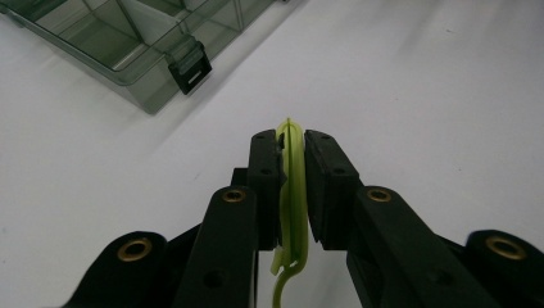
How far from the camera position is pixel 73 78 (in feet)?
0.69

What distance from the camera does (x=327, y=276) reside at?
0.428ft

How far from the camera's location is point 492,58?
18.6 cm

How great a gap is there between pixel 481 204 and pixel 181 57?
0.18 meters

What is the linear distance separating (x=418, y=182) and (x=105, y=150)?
187mm

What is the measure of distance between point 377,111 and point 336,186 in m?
0.11

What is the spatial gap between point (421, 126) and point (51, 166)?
0.23 metres

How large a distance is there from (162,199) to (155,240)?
3.92 inches

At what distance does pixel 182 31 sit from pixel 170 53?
1.6 centimetres

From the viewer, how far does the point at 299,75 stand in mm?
193

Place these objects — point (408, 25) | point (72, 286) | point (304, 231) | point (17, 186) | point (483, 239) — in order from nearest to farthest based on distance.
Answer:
point (483, 239)
point (304, 231)
point (72, 286)
point (17, 186)
point (408, 25)

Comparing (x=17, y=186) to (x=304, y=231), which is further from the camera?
(x=17, y=186)

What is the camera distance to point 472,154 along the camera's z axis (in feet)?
0.51

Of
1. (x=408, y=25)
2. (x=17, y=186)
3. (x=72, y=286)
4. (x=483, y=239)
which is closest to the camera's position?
(x=483, y=239)

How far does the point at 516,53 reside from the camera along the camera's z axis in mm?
186

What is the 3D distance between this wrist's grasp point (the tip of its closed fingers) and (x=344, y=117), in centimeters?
7.5

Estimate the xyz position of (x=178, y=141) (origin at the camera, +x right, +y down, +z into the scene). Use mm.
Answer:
(-58, -8, 174)

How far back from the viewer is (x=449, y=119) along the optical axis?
16.6 centimetres

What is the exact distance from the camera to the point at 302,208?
9.4cm

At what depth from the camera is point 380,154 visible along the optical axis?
0.520 feet

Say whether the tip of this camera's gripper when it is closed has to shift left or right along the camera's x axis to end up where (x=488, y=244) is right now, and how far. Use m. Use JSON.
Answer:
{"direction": "right", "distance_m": 0.037}

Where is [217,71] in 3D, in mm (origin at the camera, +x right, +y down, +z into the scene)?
(-40, -60, 201)

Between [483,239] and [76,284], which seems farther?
[76,284]

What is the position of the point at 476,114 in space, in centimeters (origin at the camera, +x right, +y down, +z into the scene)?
(12.3, -2.4, 16.6)

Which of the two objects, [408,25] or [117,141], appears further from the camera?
[408,25]

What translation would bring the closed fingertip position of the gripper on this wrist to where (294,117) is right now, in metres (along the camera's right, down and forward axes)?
(0.004, -0.025, 0.064)

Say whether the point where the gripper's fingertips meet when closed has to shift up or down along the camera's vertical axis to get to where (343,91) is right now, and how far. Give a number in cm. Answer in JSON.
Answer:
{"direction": "up", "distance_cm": 4.3}
